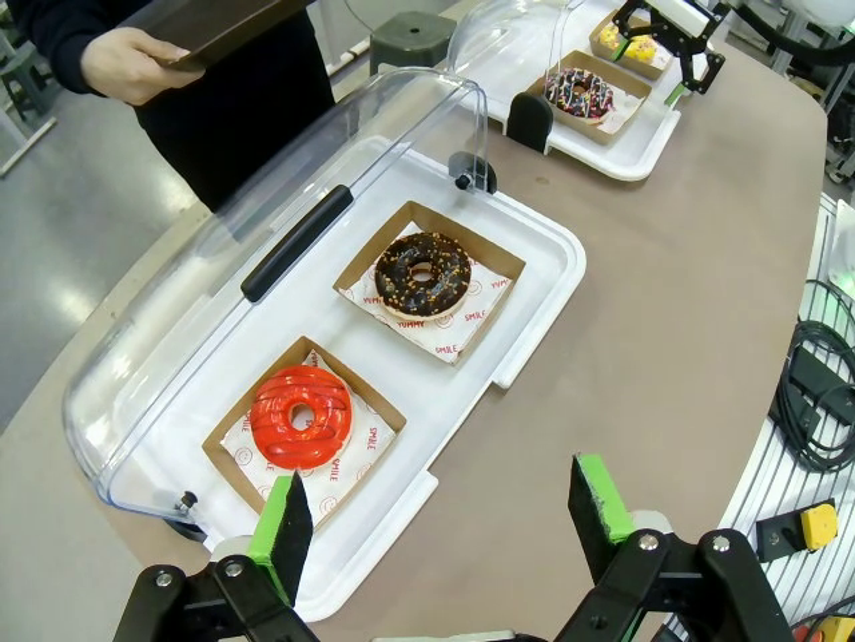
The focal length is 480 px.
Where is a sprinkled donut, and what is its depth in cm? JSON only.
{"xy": [432, 254], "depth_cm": 46.7}
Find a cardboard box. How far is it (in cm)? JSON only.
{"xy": [295, 355], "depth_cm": 43.6}
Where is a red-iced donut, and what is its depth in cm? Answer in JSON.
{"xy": [286, 447], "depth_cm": 39.3}
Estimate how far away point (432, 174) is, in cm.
52.7
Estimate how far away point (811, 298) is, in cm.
62.6
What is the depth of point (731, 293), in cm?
47.6
